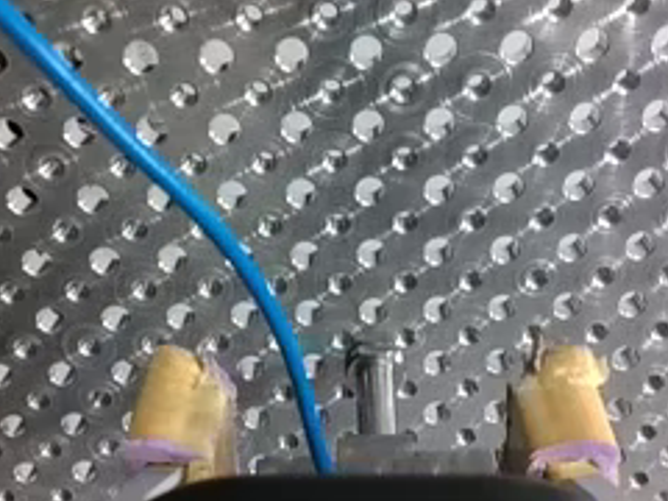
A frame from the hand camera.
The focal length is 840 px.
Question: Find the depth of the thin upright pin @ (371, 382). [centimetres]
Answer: 25.2 cm

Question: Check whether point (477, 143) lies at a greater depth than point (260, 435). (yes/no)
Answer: No

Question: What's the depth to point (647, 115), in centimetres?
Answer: 23.0 cm

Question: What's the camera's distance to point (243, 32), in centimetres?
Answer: 22.2 cm

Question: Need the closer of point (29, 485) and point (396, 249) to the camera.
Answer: Point (396, 249)

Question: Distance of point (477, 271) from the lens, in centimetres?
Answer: 25.2 cm

